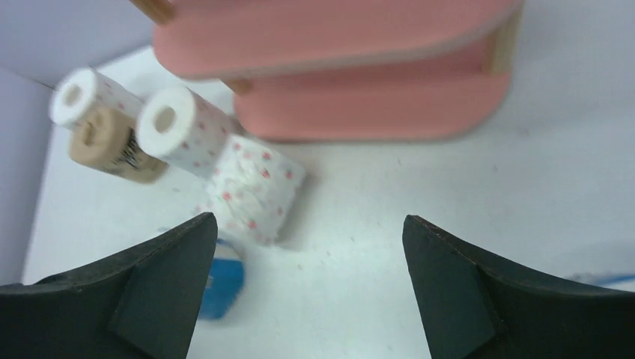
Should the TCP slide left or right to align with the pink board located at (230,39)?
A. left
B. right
A.

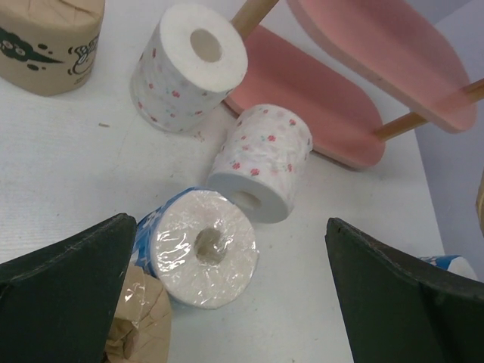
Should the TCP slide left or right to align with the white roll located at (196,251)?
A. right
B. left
B.

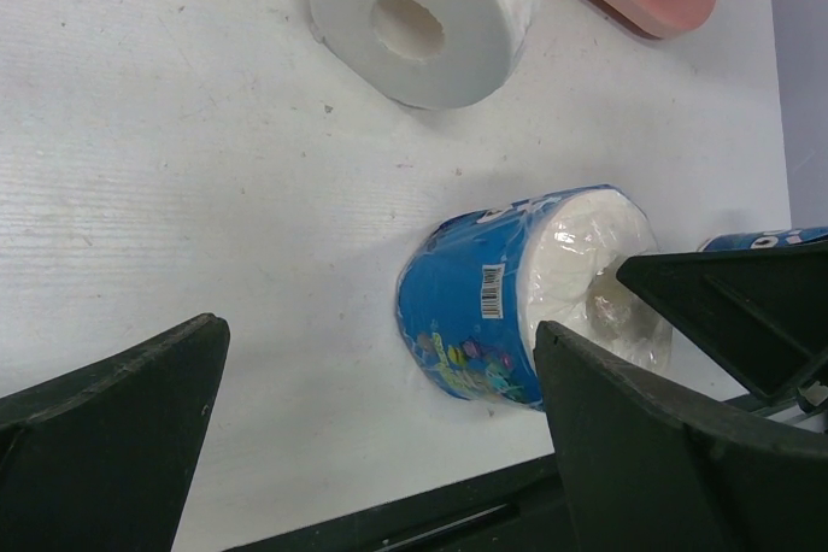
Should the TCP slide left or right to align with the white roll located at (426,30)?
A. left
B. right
B.

